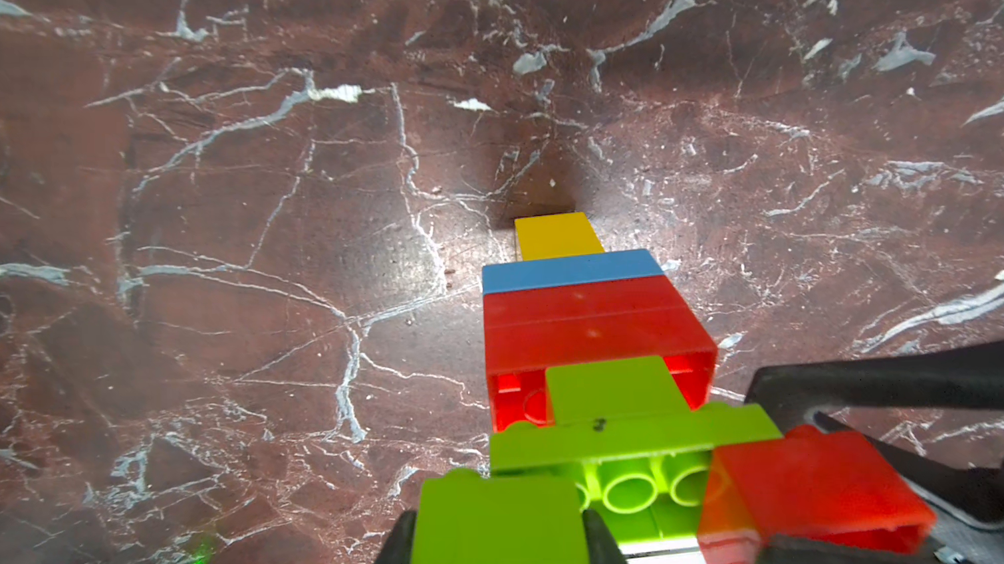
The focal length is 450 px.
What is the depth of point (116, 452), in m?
0.256
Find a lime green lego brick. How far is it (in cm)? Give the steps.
Location: (634, 460)
Edges: (632, 415), (645, 541)
Apparent size = √((645 − 632)² + (541 − 415)²) = 127 px
Real size ≈ 3.0 cm
Distance from the camera = focal length × real size / apparent size = 450 × 3.0 / 127 = 10.6 cm
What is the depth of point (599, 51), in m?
0.178
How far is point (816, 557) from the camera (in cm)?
7.5
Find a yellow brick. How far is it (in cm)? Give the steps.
Location: (550, 236)
Edges: (517, 240), (593, 232)
Apparent size = √((593 − 517)² + (240 − 232)²) = 76 px
Real size ≈ 3.2 cm
Distance from the camera = focal length × real size / apparent size = 450 × 3.2 / 76 = 18.9 cm
